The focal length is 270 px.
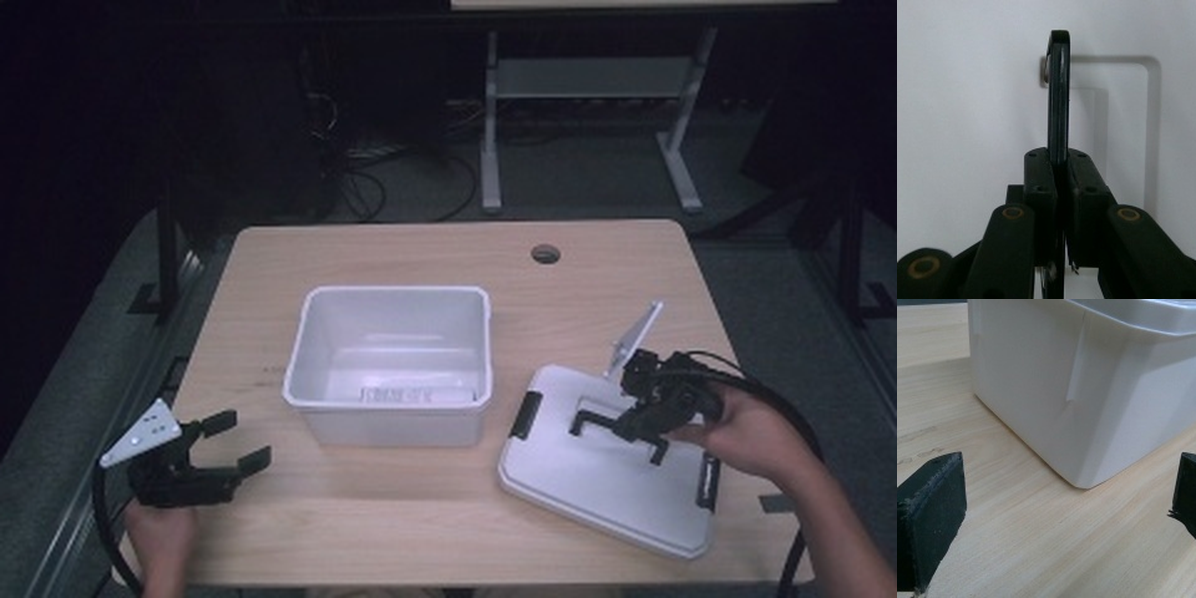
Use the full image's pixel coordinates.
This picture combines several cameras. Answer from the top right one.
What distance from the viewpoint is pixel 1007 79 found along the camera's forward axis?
0.183 meters

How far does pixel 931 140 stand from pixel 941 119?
16 mm

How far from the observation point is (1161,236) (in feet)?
0.223

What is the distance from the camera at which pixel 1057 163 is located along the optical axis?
0.106 metres

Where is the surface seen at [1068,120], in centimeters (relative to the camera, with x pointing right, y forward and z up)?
(0.8, 10.6, 1.1)

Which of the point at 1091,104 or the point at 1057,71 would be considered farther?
the point at 1091,104

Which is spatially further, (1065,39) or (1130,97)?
(1130,97)

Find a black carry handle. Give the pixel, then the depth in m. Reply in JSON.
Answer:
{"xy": [1059, 88], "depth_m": 0.101}

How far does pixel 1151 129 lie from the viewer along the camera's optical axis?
188 millimetres

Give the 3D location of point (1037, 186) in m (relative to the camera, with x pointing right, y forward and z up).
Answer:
(-0.003, 0.084, -0.011)

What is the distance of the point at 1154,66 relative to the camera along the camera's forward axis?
0.610 ft

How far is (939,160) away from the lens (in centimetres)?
18.4

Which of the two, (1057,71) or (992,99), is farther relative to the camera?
(992,99)

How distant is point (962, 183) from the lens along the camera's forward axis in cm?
18.6

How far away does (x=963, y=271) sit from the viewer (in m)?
0.064

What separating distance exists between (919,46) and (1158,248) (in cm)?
19.1

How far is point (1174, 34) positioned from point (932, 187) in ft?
0.634

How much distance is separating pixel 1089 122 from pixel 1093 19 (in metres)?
0.069
